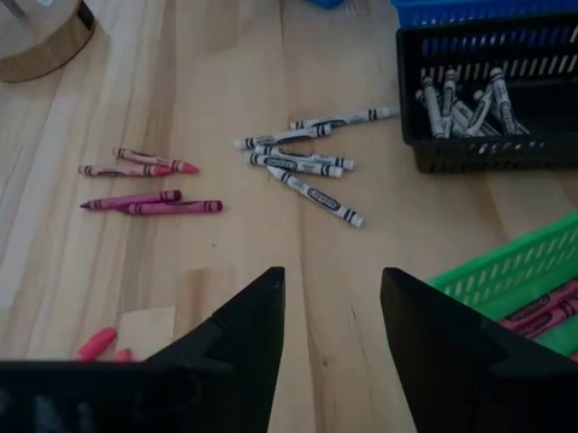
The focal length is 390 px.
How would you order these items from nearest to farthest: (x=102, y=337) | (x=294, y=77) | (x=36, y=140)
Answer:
(x=102, y=337)
(x=294, y=77)
(x=36, y=140)

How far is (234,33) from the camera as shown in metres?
0.418

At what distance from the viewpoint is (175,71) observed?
0.405m

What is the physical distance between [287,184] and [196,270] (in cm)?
9.4

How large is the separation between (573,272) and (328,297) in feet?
0.494

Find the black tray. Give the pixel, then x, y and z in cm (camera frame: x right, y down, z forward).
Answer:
(515, 150), at (14.4, -4.2, 24.3)

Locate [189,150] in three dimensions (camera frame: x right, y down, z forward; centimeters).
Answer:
(-8.7, -5.8, 34.6)

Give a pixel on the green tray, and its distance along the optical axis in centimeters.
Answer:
[540,259], 21.3 centimeters

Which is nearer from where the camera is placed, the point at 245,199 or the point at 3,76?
the point at 245,199

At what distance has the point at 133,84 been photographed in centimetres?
40.9

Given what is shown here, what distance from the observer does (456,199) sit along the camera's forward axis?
0.889 ft

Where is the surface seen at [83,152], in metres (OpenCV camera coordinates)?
(-0.194, -0.061, 0.374)

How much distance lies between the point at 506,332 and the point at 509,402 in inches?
0.69

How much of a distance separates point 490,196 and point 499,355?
0.236 m

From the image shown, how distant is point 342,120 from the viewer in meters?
0.321

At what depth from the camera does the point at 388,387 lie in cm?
22.2

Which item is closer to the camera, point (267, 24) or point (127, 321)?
point (127, 321)

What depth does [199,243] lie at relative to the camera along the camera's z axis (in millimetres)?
297

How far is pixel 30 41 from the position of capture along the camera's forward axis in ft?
1.414
